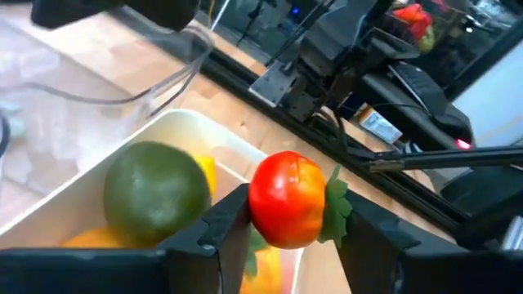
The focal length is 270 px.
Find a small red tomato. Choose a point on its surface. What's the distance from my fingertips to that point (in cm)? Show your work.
Where the fingertips would meet: pixel (288, 196), depth ≈ 11.0 cm
Small red tomato: pixel (288, 184), depth ≈ 8.8 cm
Ahead = object depth − fingertip depth = 8.8 − 11.0 = -2.2 cm
Right of the fingertips ≈ -0.2 cm
Down from the fingertips ≈ -0.8 cm
Total distance = √(ahead² + right² + down²) = √((-2.2)² + (-0.2)² + (-0.8)²) = 2.3 cm
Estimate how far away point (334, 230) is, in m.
0.089
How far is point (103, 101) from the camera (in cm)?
27.4
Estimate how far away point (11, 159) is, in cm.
19.1
